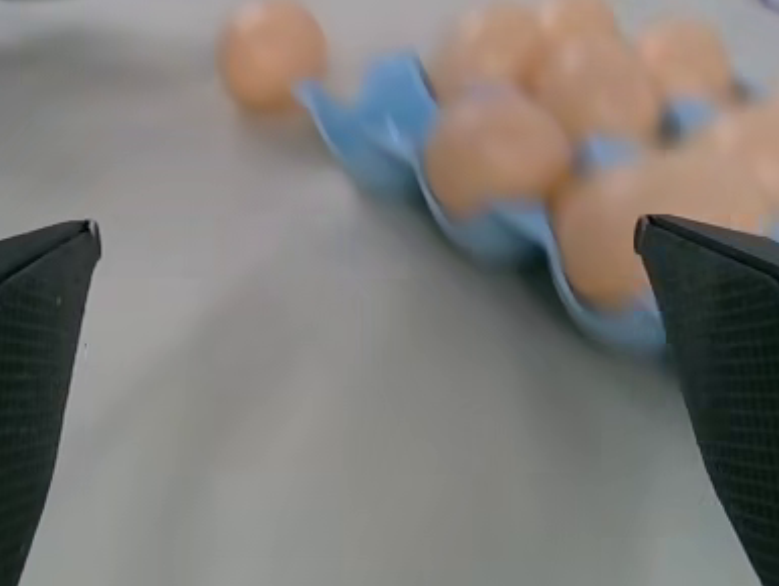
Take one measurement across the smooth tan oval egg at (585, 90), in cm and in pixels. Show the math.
Physical span ≈ 4.0 cm
Opposite edges: (535, 90), (656, 90)
Span in pixels = 656 - 535 = 121 px
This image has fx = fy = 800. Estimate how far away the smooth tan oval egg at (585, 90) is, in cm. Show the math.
Distance from the camera = focal length * physical span / span in pixels = 800 * 4.0 / 121 = 26.4 cm
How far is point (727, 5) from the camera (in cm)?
49.9
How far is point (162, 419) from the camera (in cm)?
18.5
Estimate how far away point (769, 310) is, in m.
0.074
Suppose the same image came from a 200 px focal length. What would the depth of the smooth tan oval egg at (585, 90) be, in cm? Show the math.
Distance from the camera = focal length * physical span / span in pixels = 200 * 4.0 / 121 = 6.6 cm
